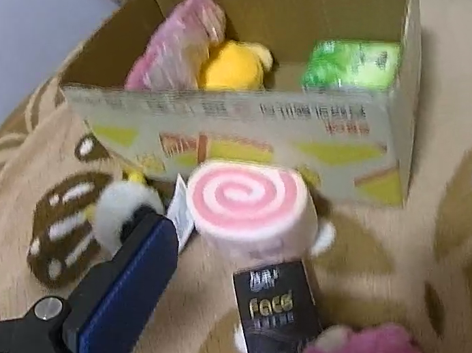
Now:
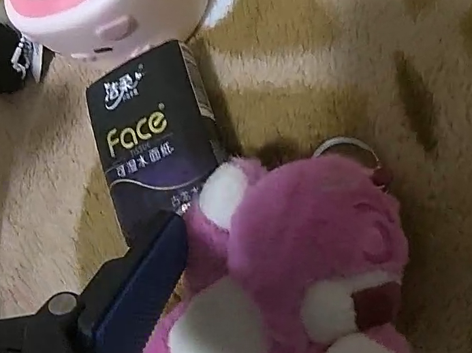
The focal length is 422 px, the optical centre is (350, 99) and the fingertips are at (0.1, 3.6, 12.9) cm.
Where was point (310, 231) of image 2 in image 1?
out of view
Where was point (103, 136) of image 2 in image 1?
[246, 303]
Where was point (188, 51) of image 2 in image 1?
[305, 265]
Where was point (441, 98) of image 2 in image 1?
[448, 308]
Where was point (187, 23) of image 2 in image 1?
[304, 248]
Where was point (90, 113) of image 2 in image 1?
[236, 288]
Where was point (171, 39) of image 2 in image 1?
[296, 257]
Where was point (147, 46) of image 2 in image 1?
[281, 257]
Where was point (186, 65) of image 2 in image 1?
[305, 274]
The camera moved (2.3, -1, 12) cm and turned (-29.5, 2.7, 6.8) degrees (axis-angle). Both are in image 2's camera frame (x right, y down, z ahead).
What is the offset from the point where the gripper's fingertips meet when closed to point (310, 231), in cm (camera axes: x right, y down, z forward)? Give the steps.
In image 1: out of view, so can't triangulate
Depth ≈ 9.2 cm
Right of the camera = (x − centre x) × depth / focal length = (310 − 350) × 9.2 / 422 = -0.9 cm
Down from the camera = (y − centre y) × depth / focal length = (231 − 99) × 9.2 / 422 = 2.9 cm
Offset = (right, down, depth) − fingertips = (-0.9, 2.9, 9.2) − (0.1, 3.6, 12.9) = (-1.0, -0.7, -3.7) cm
Between the fingers? maybe
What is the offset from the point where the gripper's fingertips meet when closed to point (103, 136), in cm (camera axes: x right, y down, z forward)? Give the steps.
In image 1: (246, 303)
Lens distortion: too large to triangulate
Depth ≈ 13.5 cm
Right of the camera ≈ -9.1 cm
Down from the camera ≈ 1.4 cm
Offset = (right, down, depth) − fingertips = (-9.1, 1.4, 13.5) − (0.1, 3.6, 12.9) = (-9.2, -2.2, 0.6) cm
Between the fingers? no
